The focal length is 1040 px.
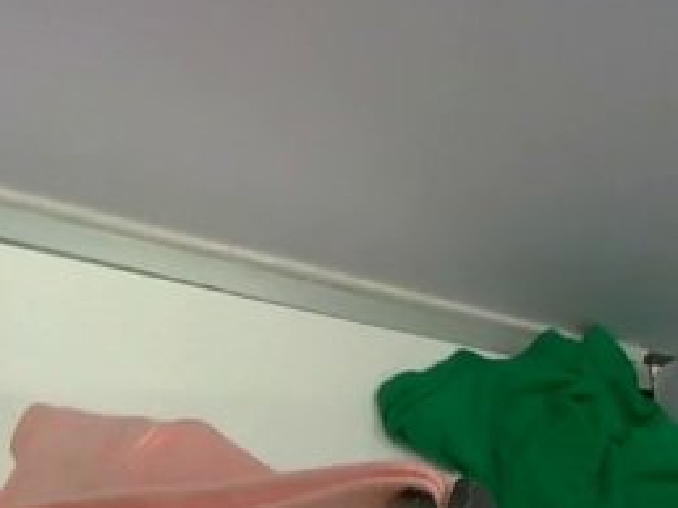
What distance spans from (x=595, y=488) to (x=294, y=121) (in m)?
0.281

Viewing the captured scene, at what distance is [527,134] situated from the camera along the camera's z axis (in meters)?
0.553

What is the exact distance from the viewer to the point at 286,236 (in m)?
0.648

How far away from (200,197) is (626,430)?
0.976 feet

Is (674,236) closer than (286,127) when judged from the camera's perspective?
No

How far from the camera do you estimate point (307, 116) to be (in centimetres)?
55.2

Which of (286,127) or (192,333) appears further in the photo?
(192,333)

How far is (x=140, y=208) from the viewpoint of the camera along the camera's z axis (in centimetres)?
63.0

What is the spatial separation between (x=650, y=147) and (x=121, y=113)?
0.912 ft

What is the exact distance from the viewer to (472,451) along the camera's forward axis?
621mm

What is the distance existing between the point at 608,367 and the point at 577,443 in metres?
0.103

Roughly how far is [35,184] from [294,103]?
6.59 inches

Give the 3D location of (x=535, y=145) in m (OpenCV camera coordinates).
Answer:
(0.106, -0.058, 0.559)

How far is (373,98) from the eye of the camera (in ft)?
1.761

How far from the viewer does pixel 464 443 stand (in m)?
0.620

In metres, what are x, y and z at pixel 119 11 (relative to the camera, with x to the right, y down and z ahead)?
(-0.097, -0.107, 0.497)

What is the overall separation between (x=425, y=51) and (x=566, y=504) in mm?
284

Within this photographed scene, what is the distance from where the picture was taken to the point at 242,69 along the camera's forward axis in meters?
0.524

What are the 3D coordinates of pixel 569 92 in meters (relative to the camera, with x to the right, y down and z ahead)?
(0.117, -0.081, 0.523)

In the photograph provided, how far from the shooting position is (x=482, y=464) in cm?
62.2
